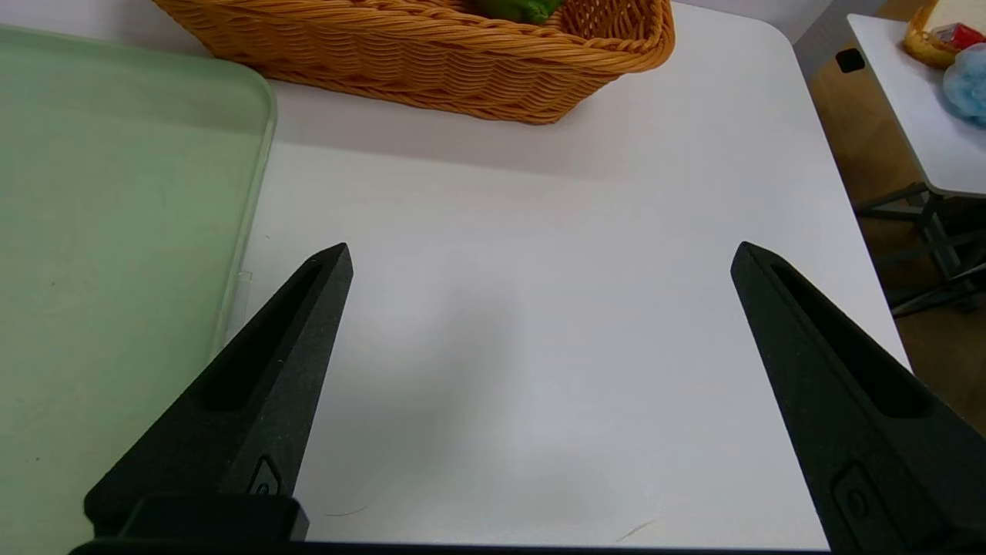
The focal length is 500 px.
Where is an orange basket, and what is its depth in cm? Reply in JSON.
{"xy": [432, 62], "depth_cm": 27.8}
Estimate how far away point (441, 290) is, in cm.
27.3
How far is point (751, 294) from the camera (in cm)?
11.7
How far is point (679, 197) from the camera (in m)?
0.343
